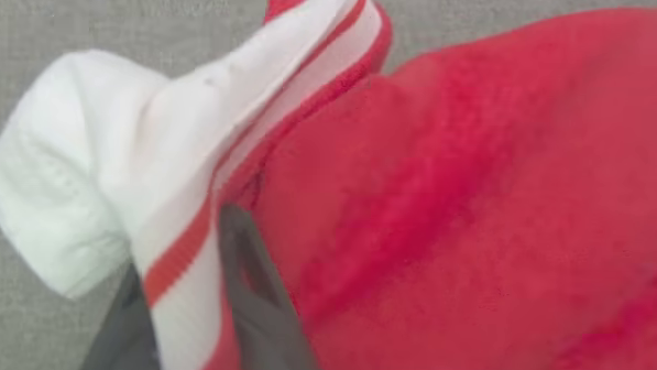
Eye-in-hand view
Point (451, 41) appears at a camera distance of 0.204 m.
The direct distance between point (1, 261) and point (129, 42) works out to 0.085 m.
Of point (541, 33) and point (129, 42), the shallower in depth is point (541, 33).
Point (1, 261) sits 0.139 m from the camera.
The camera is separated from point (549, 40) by 0.149 m.
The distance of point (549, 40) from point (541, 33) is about 0.004 m.
